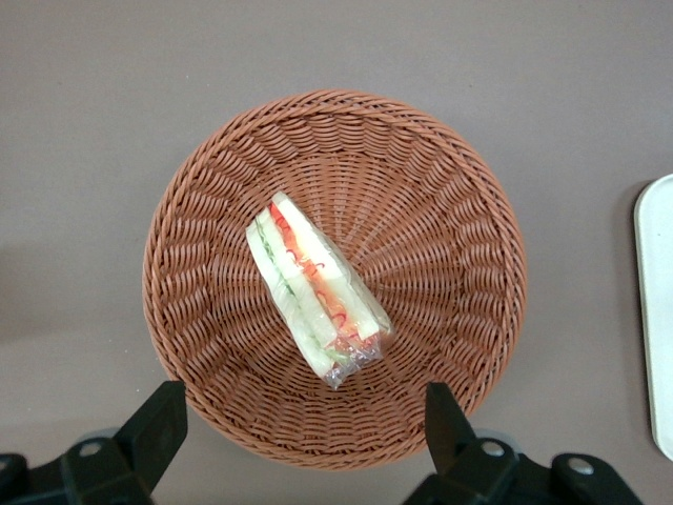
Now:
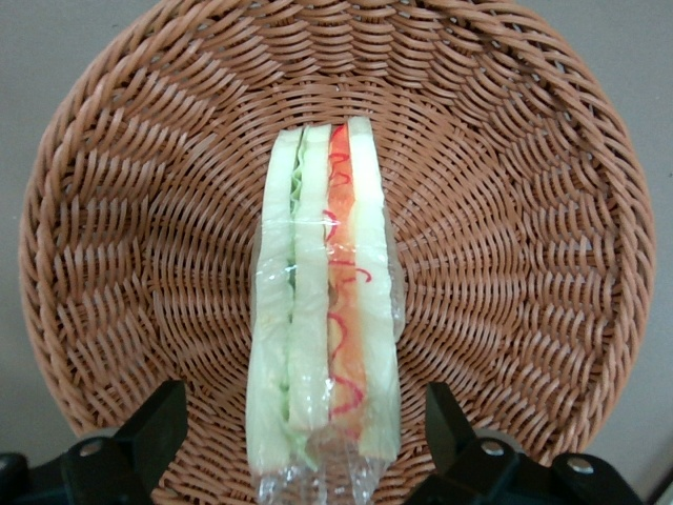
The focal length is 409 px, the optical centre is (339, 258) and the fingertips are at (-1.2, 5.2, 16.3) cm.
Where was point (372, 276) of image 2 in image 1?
[324, 263]
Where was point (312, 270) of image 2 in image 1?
[297, 281]
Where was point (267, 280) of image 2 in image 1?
[279, 298]
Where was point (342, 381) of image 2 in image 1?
[335, 316]
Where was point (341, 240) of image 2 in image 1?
[301, 258]
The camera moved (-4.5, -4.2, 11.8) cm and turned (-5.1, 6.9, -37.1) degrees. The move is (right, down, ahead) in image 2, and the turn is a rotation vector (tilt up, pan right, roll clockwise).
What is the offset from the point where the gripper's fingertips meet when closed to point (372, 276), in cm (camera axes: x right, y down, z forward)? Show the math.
Match in image 1: (324, 263)
Lens distortion: small
Corrected for the turn = (324, 263) rotated by (5.1, -6.9, 37.1) degrees = (289, 203)
Shift in x = 289 - 372 = -83 px
Pixels from centre = 289 - 339 = -50 px
Depth = (focal length · move right - pixels from centre · move ahead) / shift = (409 · (-4.5) - (-50) · 11.8) / (-83) = (-1840.5 - (-590)) / (-83) = -1250.5 / (-83) = 15.1 cm
Right of the camera = (x - centre x) · depth / focal length = (372 - 339) · 15.1 / 409 = 1.2 cm
Down from the camera = (y - centre y) · depth / focal length = (276 - 258) · 15.1 / 409 = 0.7 cm
Offset = (right, down, depth) - fingertips = (1.2, 0.7, 15.1) - (-1.2, 5.2, 16.3) = (2.4, -4.5, -1.2) cm
Between the fingers? no
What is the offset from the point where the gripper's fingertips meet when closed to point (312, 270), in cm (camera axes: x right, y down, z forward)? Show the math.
Match in image 1: (297, 281)
Lens distortion: small
Corrected for the turn = (297, 281) rotated by (5.1, -6.9, 37.1) degrees = (256, 201)
Shift in y = 201 - 270 = -69 px
Pixels from centre = 201 - 258 = -57 px
Depth = (focal length · move down - pixels from centre · move ahead) / shift = (409 · (-4.2) - (-57) · 11.8) / (-69) = (-1717.8 - (-672.6)) / (-69) = -1045.2 / (-69) = 15.1 cm
Right of the camera = (x - centre x) · depth / focal length = (312 - 339) · 15.1 / 409 = -1.0 cm
Down from the camera = (y - centre y) · depth / focal length = (270 - 258) · 15.1 / 409 = 0.4 cm
Offset = (right, down, depth) - fingertips = (-1.0, 0.4, 15.1) - (-1.2, 5.2, 16.3) = (0.2, -4.8, -1.2) cm
Between the fingers? no
